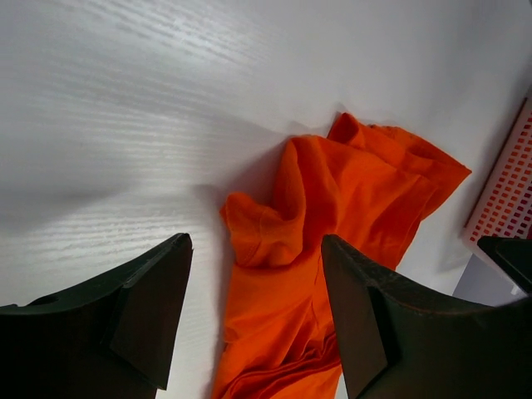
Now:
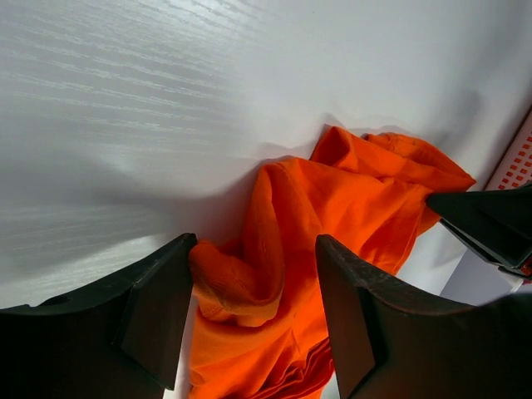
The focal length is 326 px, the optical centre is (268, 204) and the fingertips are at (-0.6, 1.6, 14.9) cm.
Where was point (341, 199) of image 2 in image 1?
[354, 174]
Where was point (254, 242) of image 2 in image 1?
[283, 199]
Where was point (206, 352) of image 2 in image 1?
[241, 301]
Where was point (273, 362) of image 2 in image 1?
[295, 332]
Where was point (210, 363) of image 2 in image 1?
[244, 317]
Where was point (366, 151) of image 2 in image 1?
[372, 137]
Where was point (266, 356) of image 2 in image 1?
[289, 324]
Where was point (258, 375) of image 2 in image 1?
[281, 345]
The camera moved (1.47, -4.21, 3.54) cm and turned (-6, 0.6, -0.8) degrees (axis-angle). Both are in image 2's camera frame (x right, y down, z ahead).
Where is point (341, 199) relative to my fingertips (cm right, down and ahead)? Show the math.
In image 1: (354, 174)
Lens distortion: small
Corrected for the turn = (354, 174) rotated by (6, -0.6, 0.8) degrees = (352, 140)
Parallax in y = 140 - 199 = -59 px
Pixels from centre = 140 - 204 = -64 px
Depth = (focal length * move down - pixels from centre * move ahead) / parallax = (326 * (-4.21) - (-64) * 3.54) / (-59) = (-1372.46 - (-226.56)) / (-59) = -1145.9 / (-59) = 19.4 cm
Right of the camera = (x - centre x) * depth / focal length = (341 - 268) * 19.4 / 326 = 4.3 cm
Down from the camera = (y - centre y) * depth / focal length = (199 - 204) * 19.4 / 326 = -0.3 cm
From the fingertips = (right, down, depth) - fingertips = (4.3, -0.3, 19.4) - (-0.6, 1.6, 14.9) = (4.9, -1.9, 4.5) cm
Is that point where the fingertips would close? no
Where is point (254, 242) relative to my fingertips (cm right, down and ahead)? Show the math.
In image 1: (283, 199)
Lens distortion: small
Corrected for the turn = (283, 199) rotated by (6, -0.6, 0.8) degrees = (280, 165)
Parallax in y = 165 - 242 = -77 px
Pixels from centre = 165 - 204 = -39 px
Depth = (focal length * move down - pixels from centre * move ahead) / parallax = (326 * (-4.21) - (-39) * 3.54) / (-77) = (-1372.46 - (-138.06)) / (-77) = -1234.4 / (-77) = 16.0 cm
Right of the camera = (x - centre x) * depth / focal length = (254 - 268) * 16.0 / 326 = -0.7 cm
Down from the camera = (y - centre y) * depth / focal length = (242 - 204) * 16.0 / 326 = 1.9 cm
From the fingertips = (right, down, depth) - fingertips = (-0.7, 1.9, 16.0) - (-0.6, 1.6, 14.9) = (-0.1, 0.3, 1.1) cm
Is that point where the fingertips would close? yes
